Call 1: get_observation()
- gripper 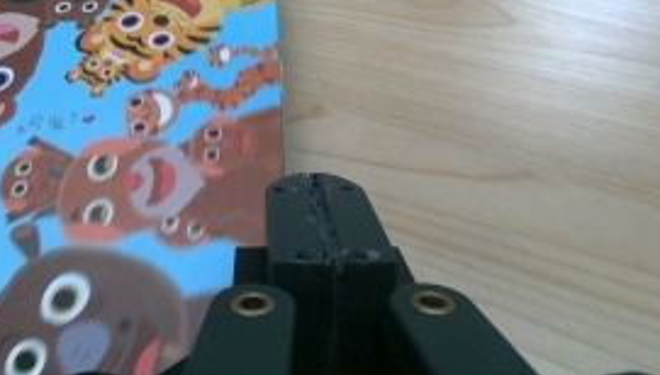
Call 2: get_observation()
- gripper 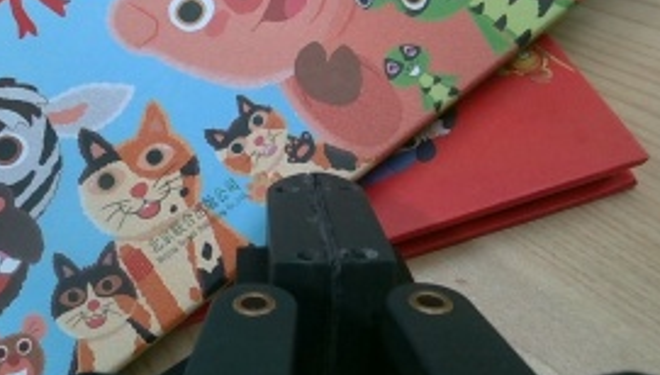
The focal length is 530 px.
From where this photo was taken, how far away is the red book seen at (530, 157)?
11.6 centimeters.

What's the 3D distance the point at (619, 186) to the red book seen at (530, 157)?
2.1 centimeters.

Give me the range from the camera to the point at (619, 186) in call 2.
12.0 centimeters.

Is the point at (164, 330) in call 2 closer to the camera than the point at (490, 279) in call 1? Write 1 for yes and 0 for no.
1

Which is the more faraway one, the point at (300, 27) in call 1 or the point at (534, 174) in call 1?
The point at (300, 27) in call 1.

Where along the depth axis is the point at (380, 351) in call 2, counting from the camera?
7.4 centimeters.

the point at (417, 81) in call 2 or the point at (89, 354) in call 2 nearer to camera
The point at (89, 354) in call 2.

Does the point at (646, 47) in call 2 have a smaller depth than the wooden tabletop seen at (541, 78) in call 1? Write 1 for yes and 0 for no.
1

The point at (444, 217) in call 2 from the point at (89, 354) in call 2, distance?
7.2 centimeters.

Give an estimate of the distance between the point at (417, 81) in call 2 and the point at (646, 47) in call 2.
6.4 centimeters.

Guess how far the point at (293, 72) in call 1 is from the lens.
18.4 centimeters.

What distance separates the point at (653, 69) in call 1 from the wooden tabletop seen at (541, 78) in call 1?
3.4 centimeters.

